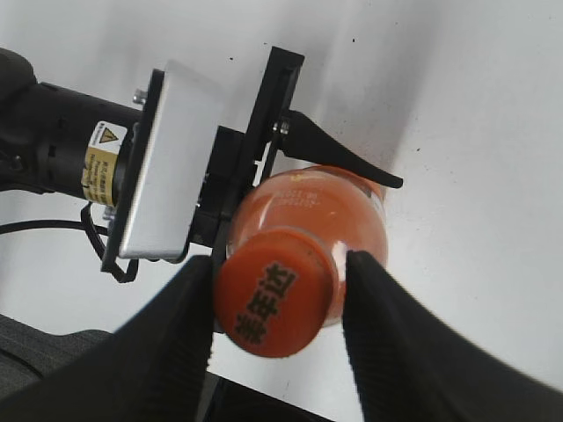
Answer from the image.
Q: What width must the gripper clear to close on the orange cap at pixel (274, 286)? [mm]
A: Approximately 31 mm.
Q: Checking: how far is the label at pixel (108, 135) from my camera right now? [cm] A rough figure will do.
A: Approximately 21 cm.
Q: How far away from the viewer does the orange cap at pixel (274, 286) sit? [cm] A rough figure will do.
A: Approximately 10 cm.
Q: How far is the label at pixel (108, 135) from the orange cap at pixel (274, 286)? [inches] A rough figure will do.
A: Approximately 6 in.
